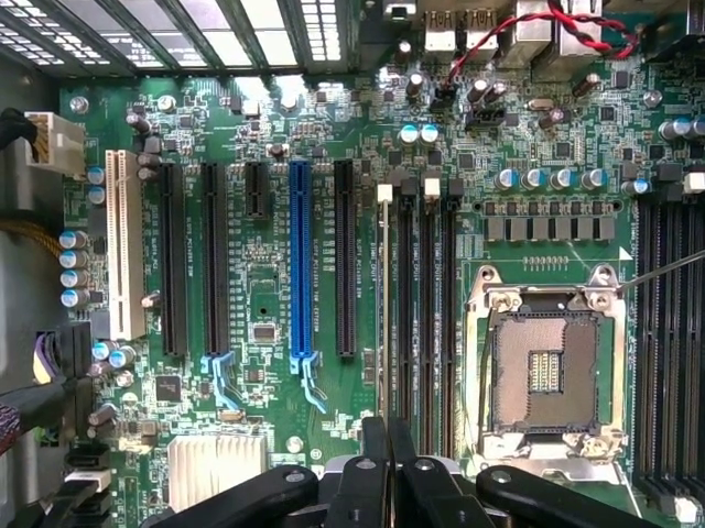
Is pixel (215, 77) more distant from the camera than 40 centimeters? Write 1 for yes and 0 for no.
0
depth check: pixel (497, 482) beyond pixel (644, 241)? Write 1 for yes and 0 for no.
0
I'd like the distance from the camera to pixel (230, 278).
Around 20.9 centimeters.
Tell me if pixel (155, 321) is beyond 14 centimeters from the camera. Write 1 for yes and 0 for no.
1
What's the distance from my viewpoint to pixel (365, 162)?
20.6 centimeters.
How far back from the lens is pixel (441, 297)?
It's roughly 20.7 centimeters from the lens.
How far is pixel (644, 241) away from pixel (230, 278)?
The distance is about 19.7 centimeters.
